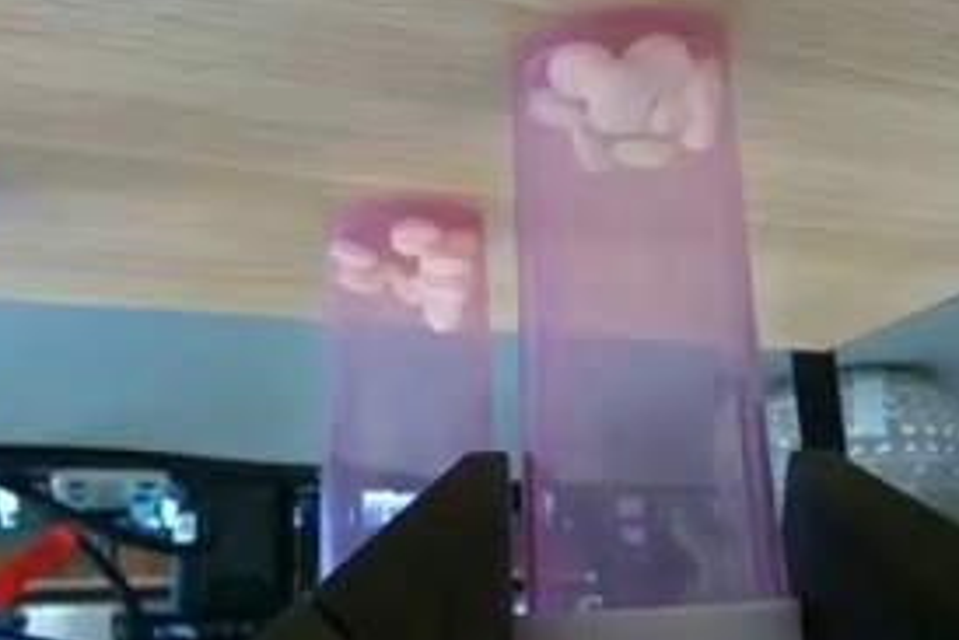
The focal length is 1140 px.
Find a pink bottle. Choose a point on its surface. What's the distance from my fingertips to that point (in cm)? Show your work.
Where the fingertips would meet: at (679, 518), depth ≈ 10.9 cm
Pink bottle: at (663, 617), depth ≈ 9.3 cm
Forward = object depth - fingertip depth = 9.3 - 10.9 = -1.6 cm
Right of the fingertips ≈ -0.3 cm
Down from the fingertips ≈ 0.5 cm
Straight-line distance = sqrt(forward^2 + right^2 + down^2) = sqrt((-1.6)^2 + (-0.3)^2 + 0.5^2) = 1.7 cm
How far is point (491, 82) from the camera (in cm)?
12.1
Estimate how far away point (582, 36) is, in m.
0.111
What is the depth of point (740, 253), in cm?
11.1
